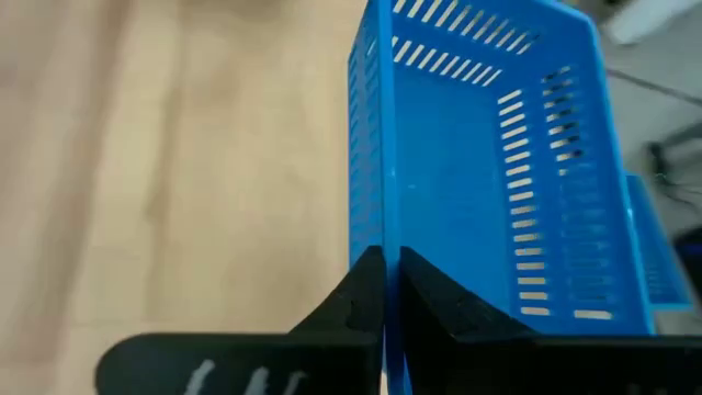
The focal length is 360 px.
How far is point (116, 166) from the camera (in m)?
0.27
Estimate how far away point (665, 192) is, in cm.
209.1
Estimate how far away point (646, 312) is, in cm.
13.8
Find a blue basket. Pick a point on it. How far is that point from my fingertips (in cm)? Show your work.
Where the fingertips would meet: at (386, 260), depth: about 10.9 cm
Blue basket: at (669, 295), depth: about 35.8 cm
Forward = object depth - fingertip depth = 35.8 - 10.9 = 24.9 cm
Right of the fingertips: about 31.2 cm
Down from the fingertips: about 7.9 cm
Total distance = sqrt(forward^2 + right^2 + down^2) = sqrt(24.9^2 + 31.2^2 + 7.9^2) = 40.7 cm
